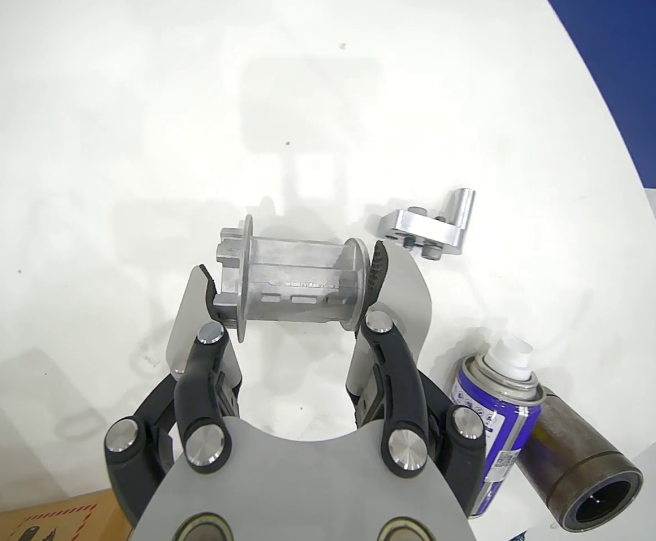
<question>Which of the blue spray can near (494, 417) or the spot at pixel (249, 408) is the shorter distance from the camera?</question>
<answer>The blue spray can near (494, 417) is in front.</answer>
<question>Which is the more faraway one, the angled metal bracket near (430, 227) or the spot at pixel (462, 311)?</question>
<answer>The spot at pixel (462, 311) lies farther out.</answer>
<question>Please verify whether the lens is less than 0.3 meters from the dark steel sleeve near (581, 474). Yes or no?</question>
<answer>yes</answer>
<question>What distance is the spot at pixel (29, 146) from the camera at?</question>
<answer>0.125 meters.</answer>
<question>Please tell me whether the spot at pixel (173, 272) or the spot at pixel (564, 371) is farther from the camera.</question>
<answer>The spot at pixel (564, 371) is farther.</answer>
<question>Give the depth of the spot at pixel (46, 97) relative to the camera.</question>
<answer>The camera is 0.119 meters from the spot at pixel (46, 97).</answer>
